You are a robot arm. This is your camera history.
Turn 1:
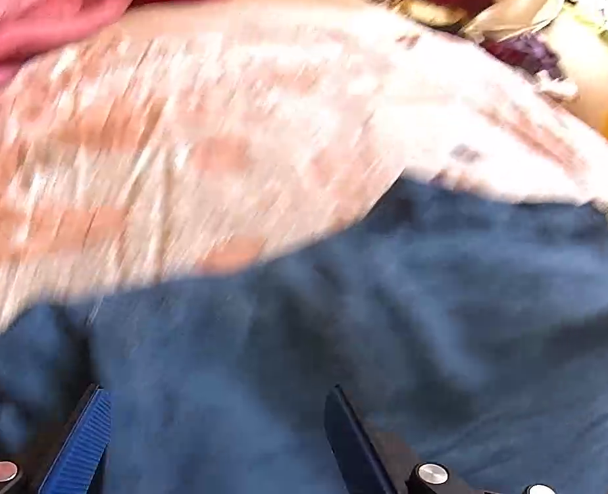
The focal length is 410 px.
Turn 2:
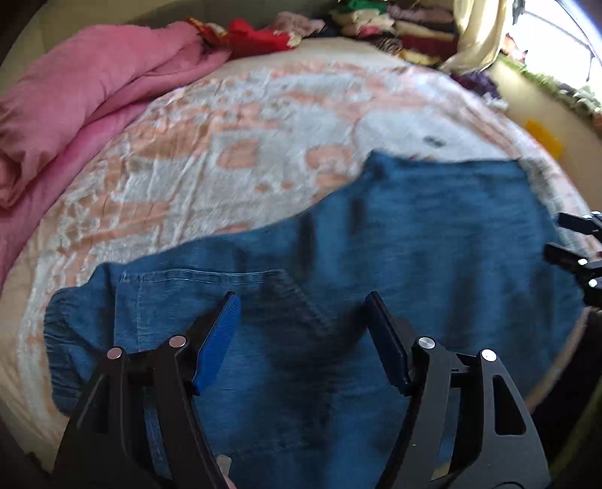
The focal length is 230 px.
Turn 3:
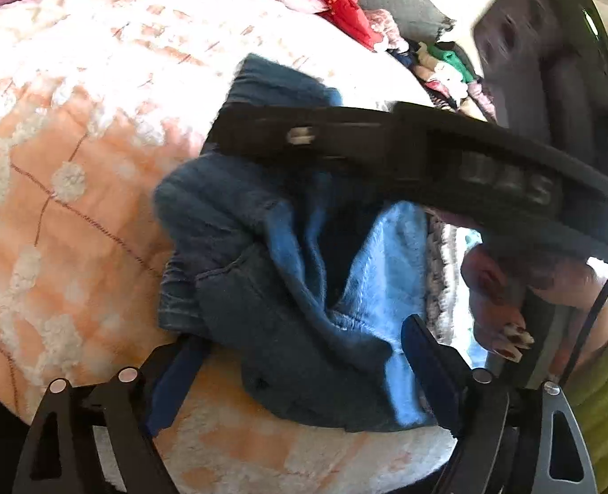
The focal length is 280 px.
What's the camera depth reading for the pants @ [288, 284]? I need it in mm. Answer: Along the camera's viewing axis, the pants @ [288, 284] is 83 mm out.
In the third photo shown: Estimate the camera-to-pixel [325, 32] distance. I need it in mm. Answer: The distance from the camera to pixel [325, 32] is 593 mm.
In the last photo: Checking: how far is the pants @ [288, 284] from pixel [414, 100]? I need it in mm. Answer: The vector from the pants @ [288, 284] to pixel [414, 100] has a length of 977 mm.
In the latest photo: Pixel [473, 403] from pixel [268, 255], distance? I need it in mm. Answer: distance from pixel [473, 403] to pixel [268, 255] is roughly 77 mm
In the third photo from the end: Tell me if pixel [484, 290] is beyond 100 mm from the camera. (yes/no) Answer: Yes
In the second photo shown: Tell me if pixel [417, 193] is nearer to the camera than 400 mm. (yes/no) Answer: Yes
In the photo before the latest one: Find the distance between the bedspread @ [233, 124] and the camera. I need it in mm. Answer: Relative to the camera, the bedspread @ [233, 124] sits at a depth of 261 mm.
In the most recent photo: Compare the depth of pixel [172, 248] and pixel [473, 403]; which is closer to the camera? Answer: Looking at pixel [172, 248] and pixel [473, 403], the camera sits closer to pixel [473, 403].
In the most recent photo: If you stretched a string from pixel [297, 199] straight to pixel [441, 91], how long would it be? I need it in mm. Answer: In the real scene, pixel [297, 199] and pixel [441, 91] are separated by 1828 mm, point to point.
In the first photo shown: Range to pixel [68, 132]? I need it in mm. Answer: Pixel [68, 132] has a depth from the camera of 304 mm.
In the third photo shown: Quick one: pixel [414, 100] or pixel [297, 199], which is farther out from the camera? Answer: Of pixel [297, 199] and pixel [414, 100], the one sitting further away is pixel [414, 100].
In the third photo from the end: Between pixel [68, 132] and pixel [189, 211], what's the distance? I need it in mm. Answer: The distance from pixel [68, 132] to pixel [189, 211] is 158 mm.
